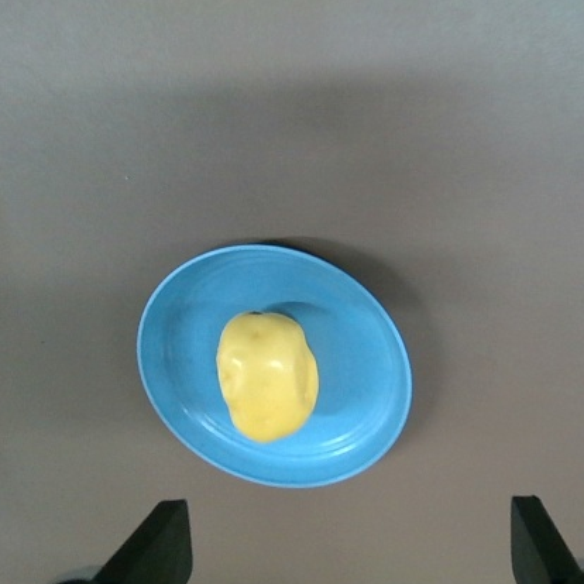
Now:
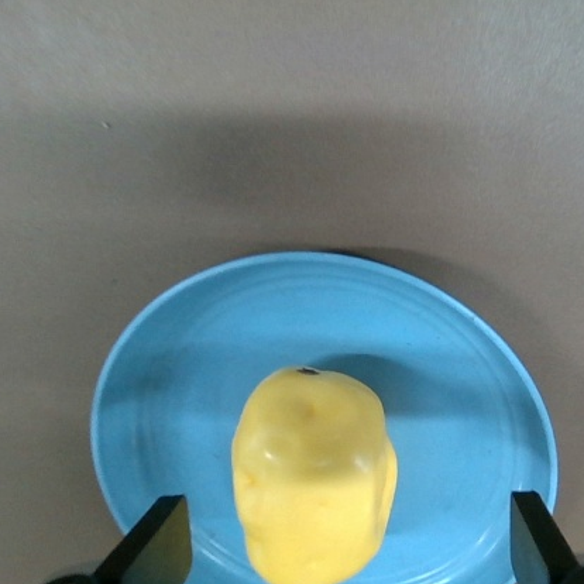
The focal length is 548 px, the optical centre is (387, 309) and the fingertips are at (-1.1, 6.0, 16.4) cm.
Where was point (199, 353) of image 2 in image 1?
[196, 306]
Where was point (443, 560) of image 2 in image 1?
[356, 430]
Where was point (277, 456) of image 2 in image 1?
[239, 360]
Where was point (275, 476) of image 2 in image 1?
[240, 371]
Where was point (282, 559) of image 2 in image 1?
[249, 418]
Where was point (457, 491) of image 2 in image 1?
[361, 385]
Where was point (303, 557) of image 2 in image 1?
[261, 417]
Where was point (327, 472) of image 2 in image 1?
[268, 368]
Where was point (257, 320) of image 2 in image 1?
[228, 285]
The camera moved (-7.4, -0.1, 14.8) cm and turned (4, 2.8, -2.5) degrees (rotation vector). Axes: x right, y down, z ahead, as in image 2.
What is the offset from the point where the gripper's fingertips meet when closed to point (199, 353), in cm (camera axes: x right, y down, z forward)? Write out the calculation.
Match in image 1: (196, 306)
Lens distortion: small
With the camera's turn undone = (196, 306) rotated by (-4, -2.8, 2.5) degrees = (165, 336)
Parallax in x = 165 - 199 = -34 px
Pixels from centre = 165 - 387 = -222 px
Depth = (focal length · move right - pixels from centre · move ahead) / parallax = (548 · (-7.4) - (-222) · 14.8) / (-34) = (-4055.2 - (-3285.6)) / (-34) = -769.6 / (-34) = 22.6 cm
Right of the camera = (x - centre x) · depth / focal length = (199 - 387) · 22.6 / 548 = -7.8 cm
Down from the camera = (y - centre y) · depth / focal length = (353 - 309) · 22.6 / 548 = 1.8 cm
Offset = (right, down, depth) - fingertips = (-7.8, 1.8, 22.6) - (-1.1, 6.0, 16.4) = (-6.7, -4.2, 6.2) cm
Between the fingers? no
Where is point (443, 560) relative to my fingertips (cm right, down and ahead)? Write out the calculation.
Match in image 1: (356, 430)
Lens distortion: small
With the camera's turn undone = (356, 430) rotated by (-4, -2.8, 2.5) degrees = (322, 469)
Parallax in x = 322 - 443 = -121 px
Pixels from centre = 322 - 387 = -65 px
Depth = (focal length · move right - pixels from centre · move ahead) / parallax = (548 · (-7.4) - (-65) · 14.8) / (-121) = (-4055.2 - (-962)) / (-121) = -3093.2 / (-121) = 25.6 cm
Right of the camera = (x - centre x) · depth / focal length = (443 - 387) · 25.6 / 548 = 2.6 cm
Down from the camera = (y - centre y) · depth / focal length = (560 - 309) · 25.6 / 548 = 11.7 cm
Offset = (right, down, depth) - fingertips = (2.6, 11.7, 25.6) - (-1.1, 6.0, 16.4) = (3.7, 5.7, 9.2) cm
Between the fingers? no
